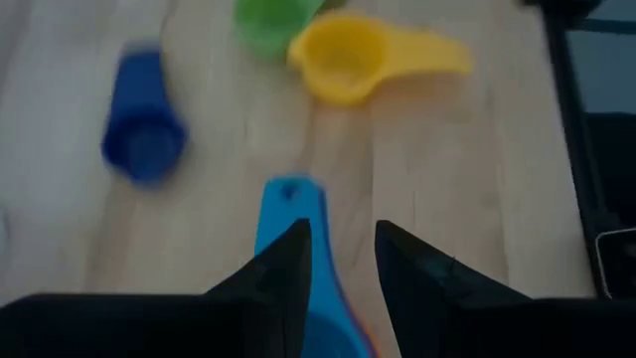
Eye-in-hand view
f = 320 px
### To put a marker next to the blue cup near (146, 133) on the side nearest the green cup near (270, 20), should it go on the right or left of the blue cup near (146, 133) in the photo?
Right.

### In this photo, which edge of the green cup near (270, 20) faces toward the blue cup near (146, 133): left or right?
Left.

